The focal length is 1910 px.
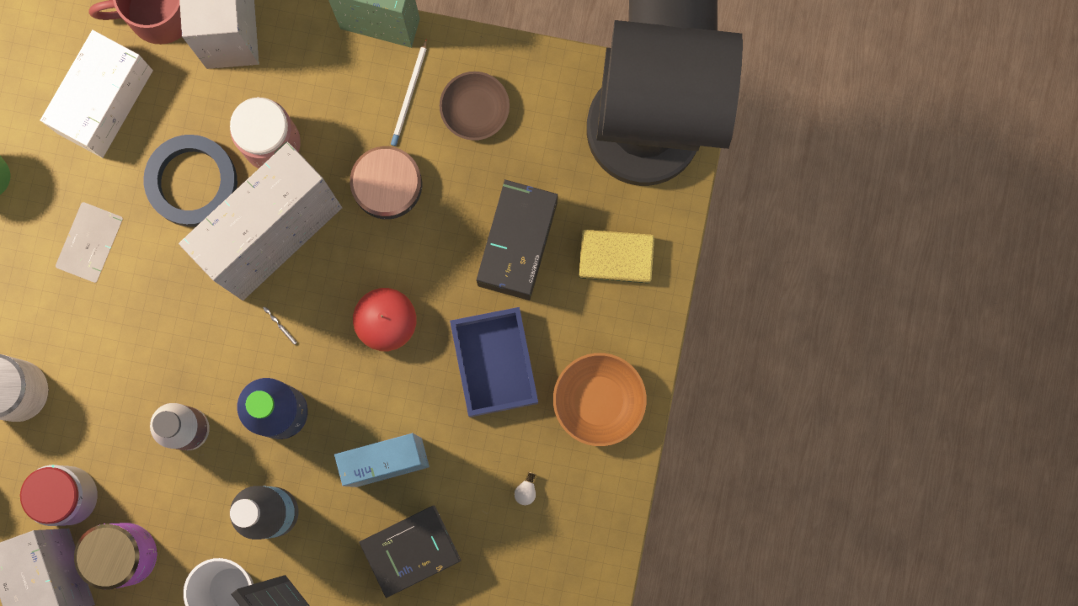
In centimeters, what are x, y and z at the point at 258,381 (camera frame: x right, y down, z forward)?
(-31.7, 8.9, 215.9)

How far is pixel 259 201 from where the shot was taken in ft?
6.880

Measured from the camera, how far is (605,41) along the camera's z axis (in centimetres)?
327.3

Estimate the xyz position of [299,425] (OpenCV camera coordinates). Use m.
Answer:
(-0.282, 0.144, 2.245)

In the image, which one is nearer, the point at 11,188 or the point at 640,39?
the point at 640,39

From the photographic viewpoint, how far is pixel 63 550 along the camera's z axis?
2208 mm

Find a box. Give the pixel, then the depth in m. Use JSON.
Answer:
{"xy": [97, 93], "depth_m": 2.241}

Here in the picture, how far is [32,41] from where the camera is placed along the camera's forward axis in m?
2.332

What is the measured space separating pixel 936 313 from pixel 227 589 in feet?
4.772

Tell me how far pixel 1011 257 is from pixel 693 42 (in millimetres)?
1690

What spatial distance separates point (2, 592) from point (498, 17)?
59.80 inches

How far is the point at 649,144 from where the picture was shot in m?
2.134

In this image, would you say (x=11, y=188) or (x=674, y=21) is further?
(x=11, y=188)

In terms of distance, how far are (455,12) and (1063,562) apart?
4.541 ft

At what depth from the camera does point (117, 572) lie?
7.075ft

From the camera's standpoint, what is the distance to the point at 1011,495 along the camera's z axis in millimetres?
3193

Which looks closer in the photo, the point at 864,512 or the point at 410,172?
the point at 410,172

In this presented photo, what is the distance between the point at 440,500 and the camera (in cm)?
227.5
